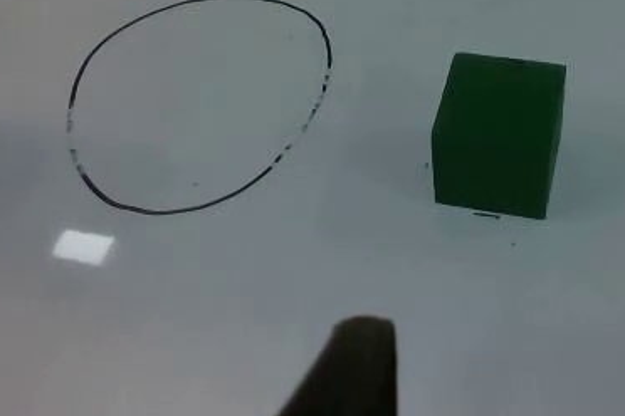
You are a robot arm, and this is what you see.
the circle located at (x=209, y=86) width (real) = 0.13m
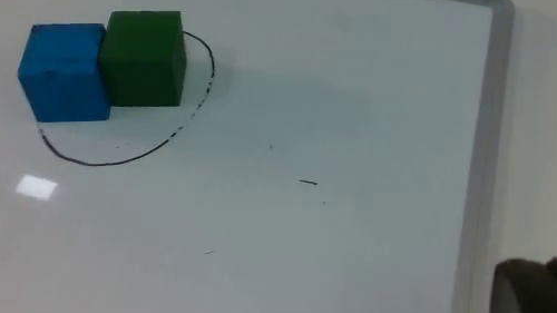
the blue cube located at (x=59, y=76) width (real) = 0.05m
